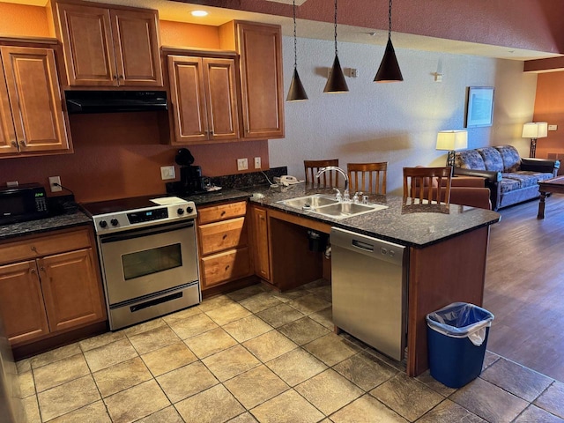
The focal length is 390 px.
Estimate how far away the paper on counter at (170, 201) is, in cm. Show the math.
Edge pixels: (152, 201), (184, 200)
Real span across the line of sight ≈ 26.1 cm
Apparent span = √((184 − 152)² + (201 − 200)²) = 32 px
Distance from the camera = focal length × real span / apparent span = 390 × 26.1 / 32 = 318.1 cm
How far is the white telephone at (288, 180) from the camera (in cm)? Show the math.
Edge pixels: (274, 180), (304, 180)
Real span across the line of sight ≈ 30.4 cm
Apparent span = 304 − 274 = 30 px
Distance from the camera = focal length × real span / apparent span = 390 × 30.4 / 30 = 395.2 cm
